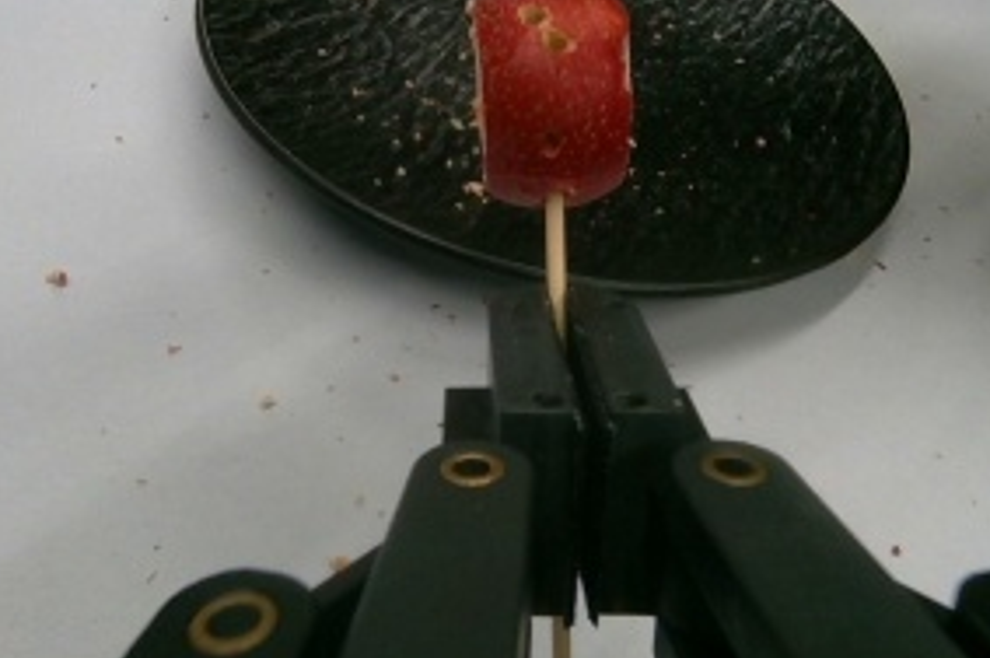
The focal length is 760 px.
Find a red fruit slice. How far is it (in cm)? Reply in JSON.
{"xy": [550, 22], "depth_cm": 9.2}
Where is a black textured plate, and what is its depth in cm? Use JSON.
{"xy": [760, 187], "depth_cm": 20.7}
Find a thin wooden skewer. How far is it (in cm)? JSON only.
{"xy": [554, 239], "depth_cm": 10.5}
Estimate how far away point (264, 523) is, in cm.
14.1
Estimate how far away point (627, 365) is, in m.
0.086
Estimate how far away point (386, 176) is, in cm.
17.8
